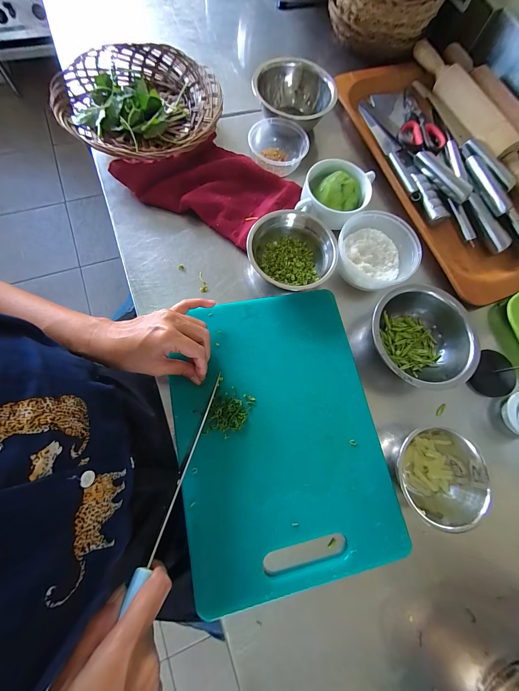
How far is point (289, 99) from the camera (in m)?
0.436
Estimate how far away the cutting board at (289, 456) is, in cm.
33.2
